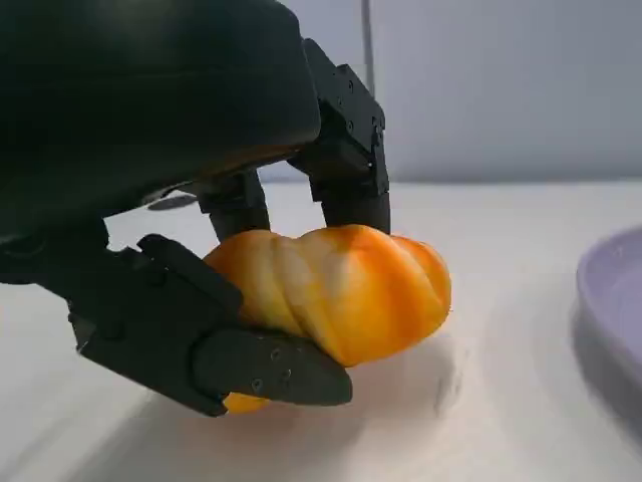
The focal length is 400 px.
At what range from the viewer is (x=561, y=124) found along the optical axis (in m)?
0.359

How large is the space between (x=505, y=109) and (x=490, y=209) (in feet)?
0.364

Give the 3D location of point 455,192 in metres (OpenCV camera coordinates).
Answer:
(0.123, -0.048, 0.375)

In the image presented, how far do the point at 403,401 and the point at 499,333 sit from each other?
60 millimetres

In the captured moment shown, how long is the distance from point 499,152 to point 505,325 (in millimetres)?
255

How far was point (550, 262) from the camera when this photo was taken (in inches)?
9.28

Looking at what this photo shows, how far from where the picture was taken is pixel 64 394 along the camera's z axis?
0.169 meters

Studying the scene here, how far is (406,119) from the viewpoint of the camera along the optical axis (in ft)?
1.312

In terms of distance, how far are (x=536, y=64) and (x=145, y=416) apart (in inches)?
15.46

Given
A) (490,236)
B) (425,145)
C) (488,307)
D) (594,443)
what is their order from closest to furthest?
(594,443), (488,307), (490,236), (425,145)

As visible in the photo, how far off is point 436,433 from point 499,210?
0.235m

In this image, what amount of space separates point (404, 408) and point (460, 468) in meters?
0.030

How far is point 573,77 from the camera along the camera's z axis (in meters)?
0.342

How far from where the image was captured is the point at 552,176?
382mm

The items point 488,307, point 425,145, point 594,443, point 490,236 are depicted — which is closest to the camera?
point 594,443

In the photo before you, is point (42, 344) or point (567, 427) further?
point (42, 344)

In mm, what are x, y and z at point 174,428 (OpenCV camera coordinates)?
(-59, 72, 151)

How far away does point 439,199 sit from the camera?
0.360 meters

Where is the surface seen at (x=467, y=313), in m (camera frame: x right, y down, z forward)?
(0.070, 0.036, 0.197)

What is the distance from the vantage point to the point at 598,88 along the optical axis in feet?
1.113

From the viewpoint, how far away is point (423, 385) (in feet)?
0.514

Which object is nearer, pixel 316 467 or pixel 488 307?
pixel 316 467

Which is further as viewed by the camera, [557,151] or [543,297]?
[557,151]
